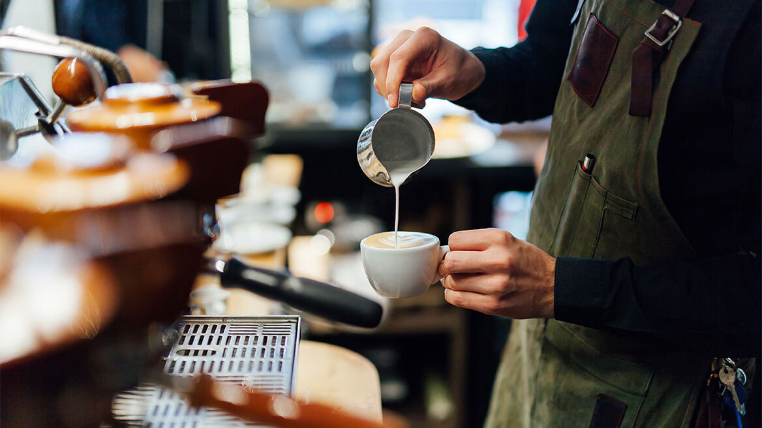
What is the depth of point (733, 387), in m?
0.902
